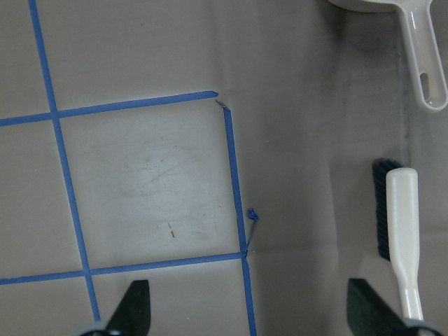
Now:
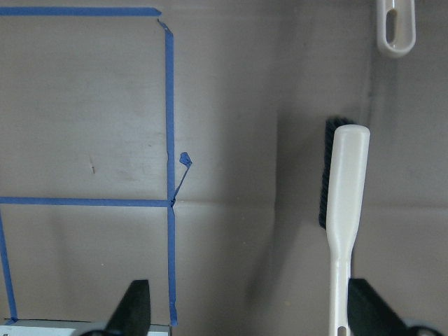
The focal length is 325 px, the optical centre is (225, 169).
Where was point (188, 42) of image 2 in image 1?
[244, 115]
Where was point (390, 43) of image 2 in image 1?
[427, 100]
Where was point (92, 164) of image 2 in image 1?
[171, 230]
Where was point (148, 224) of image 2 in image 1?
[224, 276]
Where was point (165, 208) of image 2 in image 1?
[239, 260]
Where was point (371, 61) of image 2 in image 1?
[404, 108]
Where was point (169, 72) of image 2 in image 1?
[230, 142]
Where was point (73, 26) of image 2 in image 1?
[145, 116]
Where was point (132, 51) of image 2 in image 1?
[197, 129]
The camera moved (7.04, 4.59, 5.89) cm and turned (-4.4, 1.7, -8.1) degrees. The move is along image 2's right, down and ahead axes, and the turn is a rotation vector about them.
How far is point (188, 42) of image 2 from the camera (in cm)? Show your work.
Match in image 1: (244, 115)
Lens distortion: small
Without the rotation = (244, 115) rotated by (4.4, -1.7, 8.1) degrees = (244, 92)
Disparity in x = 244 - 188 = 56 px
Pixels from centre = 244 - 225 = 19 px
Depth = (focal length · move right - pixels from centre · move ahead) / disparity = (325 · 7.04 - 19 · 5.89) / 56 = (2288 - 111.91) / 56 = 2176.09 / 56 = 38.9 cm
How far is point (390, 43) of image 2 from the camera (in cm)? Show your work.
Match in image 1: (427, 100)
Lens distortion: small
Without the rotation = (427, 100) rotated by (4.4, -1.7, 8.1) degrees = (426, 104)
Disparity in y = 104 - 43 = 61 px
Pixels from centre = 104 - 169 = -65 px
Depth = (focal length · move down - pixels from centre · move ahead) / disparity = (325 · 4.59 - (-65) · 5.89) / 61 = (1491.75 - (-382.85)) / 61 = 1874.6 / 61 = 30.7 cm
